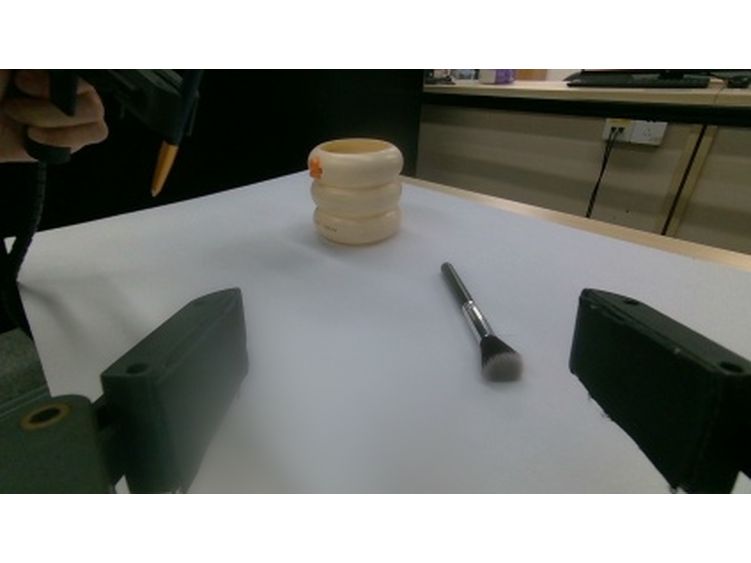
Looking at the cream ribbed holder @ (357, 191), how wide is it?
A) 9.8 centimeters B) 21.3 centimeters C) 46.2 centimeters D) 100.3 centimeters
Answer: A)
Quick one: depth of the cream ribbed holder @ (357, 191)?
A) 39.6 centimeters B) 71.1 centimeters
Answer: A)
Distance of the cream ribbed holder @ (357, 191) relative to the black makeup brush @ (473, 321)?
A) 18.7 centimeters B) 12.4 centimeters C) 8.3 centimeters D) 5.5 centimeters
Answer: A)
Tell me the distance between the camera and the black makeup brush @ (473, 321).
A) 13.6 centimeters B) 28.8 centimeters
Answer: B)
